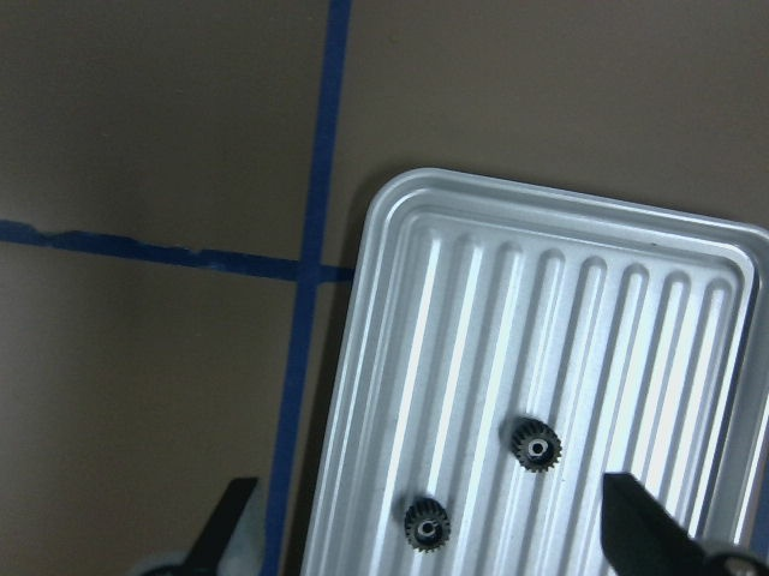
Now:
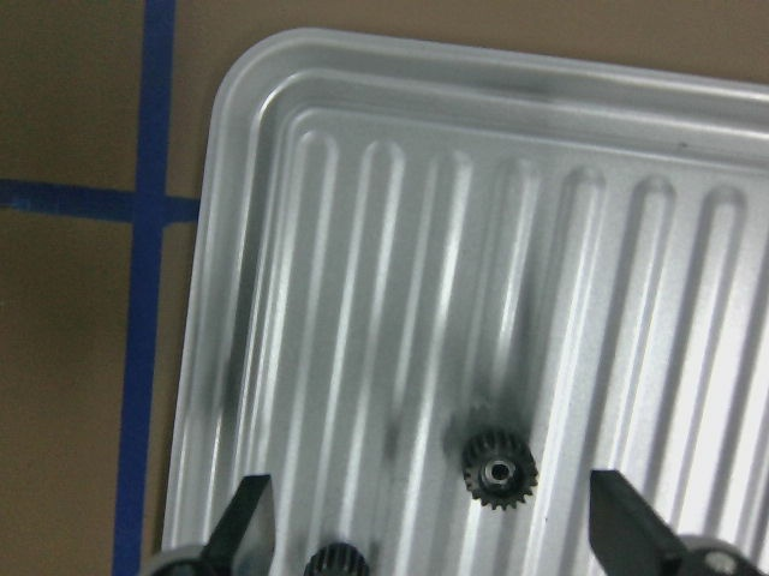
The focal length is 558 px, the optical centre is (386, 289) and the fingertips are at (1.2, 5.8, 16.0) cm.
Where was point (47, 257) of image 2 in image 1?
[234, 303]
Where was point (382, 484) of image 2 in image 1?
[458, 458]
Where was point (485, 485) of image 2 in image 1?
[529, 456]
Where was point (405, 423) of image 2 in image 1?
[475, 417]
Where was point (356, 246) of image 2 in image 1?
[448, 302]
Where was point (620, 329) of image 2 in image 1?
[613, 358]
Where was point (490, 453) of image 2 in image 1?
[533, 436]
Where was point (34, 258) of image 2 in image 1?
[225, 303]
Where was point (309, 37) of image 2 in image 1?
[433, 173]
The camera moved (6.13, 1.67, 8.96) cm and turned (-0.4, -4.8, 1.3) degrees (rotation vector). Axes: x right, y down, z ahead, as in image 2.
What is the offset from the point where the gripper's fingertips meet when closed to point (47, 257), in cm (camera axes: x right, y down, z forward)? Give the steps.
Same point in image 1: (234, 303)
Lens distortion: small
With the camera's turn undone = (234, 303) rotated by (0.4, 4.8, -1.3) degrees = (284, 302)
Parallax in x = 284 - 47 = 237 px
Pixels from centre = 284 - 386 = -102 px
Depth = (focal length × move right - pixels from centre × move ahead) / parallax = (558 × 6.13 - (-102) × 8.96) / 237 = (3420.54 - (-913.92)) / 237 = 4334.46 / 237 = 18.3 cm
Right of the camera = (x - centre x) × depth / focal length = (47 - 386) × 18.3 / 558 = -11.1 cm
Down from the camera = (y - centre y) × depth / focal length = (257 - 289) × 18.3 / 558 = -1.0 cm
Offset = (right, down, depth) - fingertips = (-11.1, -1.0, 18.3) - (1.2, 5.8, 16.0) = (-12.3, -6.8, 2.3) cm
If I closed now, would that point be between the fingertips? no
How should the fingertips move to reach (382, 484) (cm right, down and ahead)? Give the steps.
Same point in image 1: (458, 458)
Lens distortion: small
With the camera's turn undone = (458, 458) rotated by (0.4, 4.8, -1.3) degrees = (510, 454)
Parallax in x = 510 - 382 = 128 px
Pixels from centre = 510 - 386 = 124 px
Depth = (focal length × move right - pixels from centre × move ahead) / parallax = (558 × 6.13 - 124 × 8.96) / 128 = (3420.54 - 1111.04) / 128 = 2309.5 / 128 = 18.0 cm
Right of the camera = (x - centre x) × depth / focal length = (382 - 386) × 18.0 / 558 = -0.1 cm
Down from the camera = (y - centre y) × depth / focal length = (484 - 289) × 18.0 / 558 = 6.3 cm
Offset = (right, down, depth) - fingertips = (-0.1, 6.3, 18.0) - (1.2, 5.8, 16.0) = (-1.3, 0.5, 2.0) cm
If I closed now, would that point be between the fingertips? no
